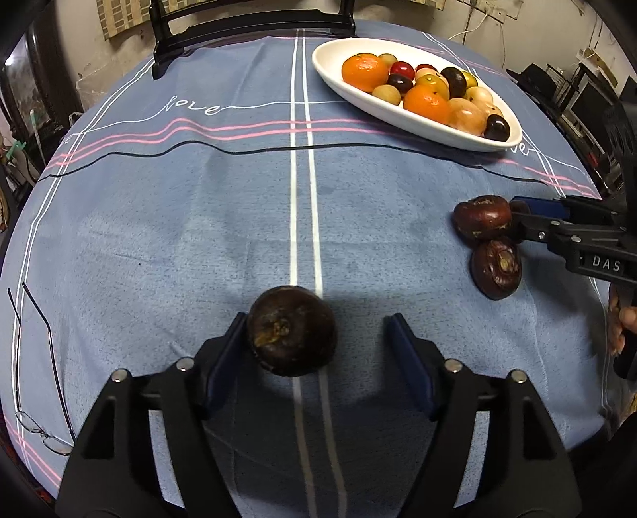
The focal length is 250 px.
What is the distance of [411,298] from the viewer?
0.13m

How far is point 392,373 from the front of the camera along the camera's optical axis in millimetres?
109

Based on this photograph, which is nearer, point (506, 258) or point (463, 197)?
point (506, 258)

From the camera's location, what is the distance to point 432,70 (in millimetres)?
204

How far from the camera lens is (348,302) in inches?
4.96

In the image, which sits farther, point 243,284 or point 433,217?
point 433,217

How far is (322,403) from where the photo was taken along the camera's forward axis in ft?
0.33

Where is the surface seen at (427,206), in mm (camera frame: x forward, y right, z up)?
(158, 77, 33)

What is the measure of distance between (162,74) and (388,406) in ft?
1.64

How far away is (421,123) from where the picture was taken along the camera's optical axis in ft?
0.50

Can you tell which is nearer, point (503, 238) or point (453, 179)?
point (503, 238)

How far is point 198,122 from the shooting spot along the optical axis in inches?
7.28

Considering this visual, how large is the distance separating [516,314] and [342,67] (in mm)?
260

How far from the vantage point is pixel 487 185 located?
17.2 cm

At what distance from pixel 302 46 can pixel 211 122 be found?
0.25m

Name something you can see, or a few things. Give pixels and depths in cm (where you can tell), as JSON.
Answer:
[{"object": "black chair", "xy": [254, 24]}, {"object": "blue tablecloth", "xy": [199, 222], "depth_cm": 13.8}, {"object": "dark brown fruit", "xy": [291, 330], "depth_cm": 9.6}, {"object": "white oval plate", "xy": [331, 73]}]

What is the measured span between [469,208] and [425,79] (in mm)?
148

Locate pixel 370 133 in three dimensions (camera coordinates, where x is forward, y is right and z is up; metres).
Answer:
(0.186, 0.044, 0.101)
